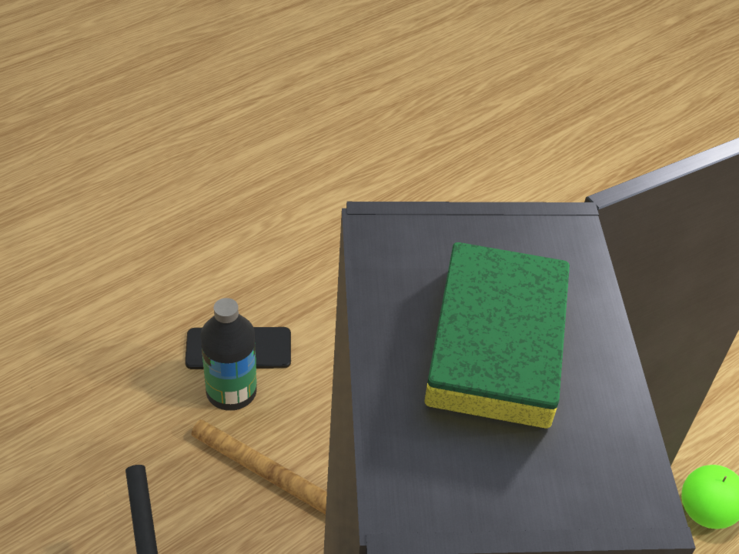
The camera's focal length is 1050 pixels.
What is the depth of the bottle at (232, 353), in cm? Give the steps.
Physical size: about 6.6 cm
Edges: (203, 356), (255, 352)
Size in the image = sqrt((255 - 203)^2 + (356 - 352)^2) = 52 px
Depth = focal length * physical size / size in the image = 1050 * 6.6 / 52 = 133.3 cm
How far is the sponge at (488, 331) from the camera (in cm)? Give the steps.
Physical size: about 7.2 cm
Edges: (438, 323), (563, 345)
Size in the image = sqrt((563 - 438)^2 + (345 - 323)^2) = 127 px
Depth = focal length * physical size / size in the image = 1050 * 7.2 / 127 = 59.5 cm
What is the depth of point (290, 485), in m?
1.30
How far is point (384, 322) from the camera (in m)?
0.63
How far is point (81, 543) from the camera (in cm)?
125.1
